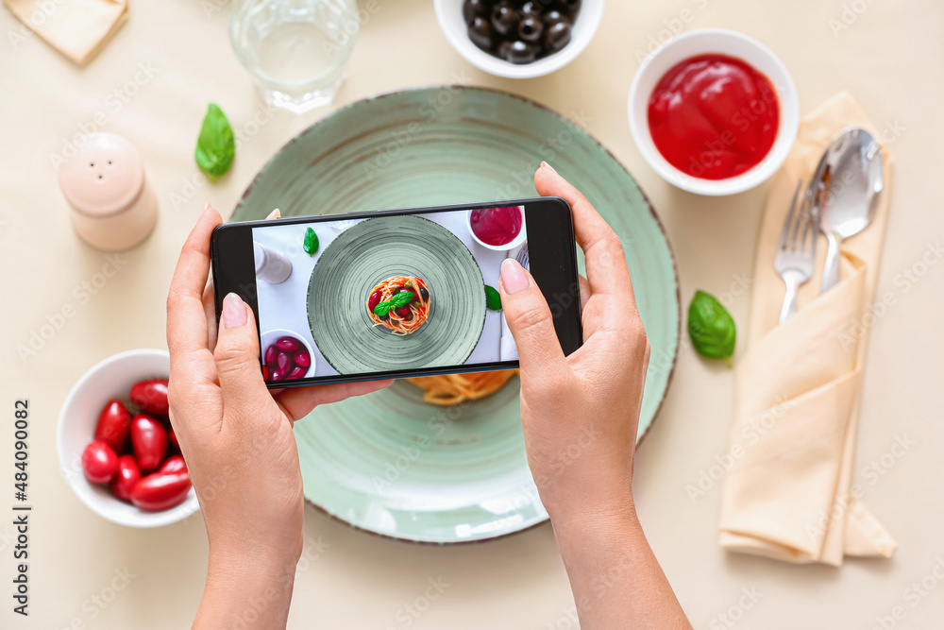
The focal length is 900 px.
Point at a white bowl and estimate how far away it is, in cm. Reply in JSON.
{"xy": [84, 431], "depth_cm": 48.8}
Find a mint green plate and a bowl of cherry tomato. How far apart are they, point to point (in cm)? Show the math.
Mint green plate: pixel (452, 165), depth ≈ 52.1 cm
Bowl of cherry tomato: pixel (125, 442), depth ≈ 49.7 cm
Difference in the image plane ≈ 23.9 cm
Depth difference = 52.1 - 49.7 = 2.4 cm
Distance = sqrt(difference in the image plane^2 + depth difference^2) = sqrt(23.9^2 + 2.4^2) = 24.0 cm
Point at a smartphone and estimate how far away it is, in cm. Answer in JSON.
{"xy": [395, 288], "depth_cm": 43.8}
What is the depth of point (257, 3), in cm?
53.9
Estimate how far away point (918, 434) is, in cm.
52.9
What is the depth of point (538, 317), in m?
0.41
